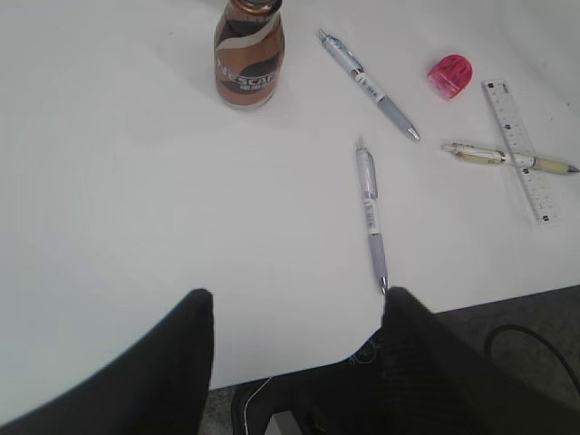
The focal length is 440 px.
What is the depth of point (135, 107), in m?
0.41
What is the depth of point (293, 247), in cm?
40.2
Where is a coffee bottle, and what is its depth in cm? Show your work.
Position in the image: (248, 43)
Endpoints: (215, 54), (283, 54)
Apparent size = 283 - 215 = 68 px
True size ~ 5.3 cm
Distance = focal length * true size / apparent size = 440 * 5.3 / 68 = 34.3 cm
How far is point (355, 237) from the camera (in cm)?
41.4
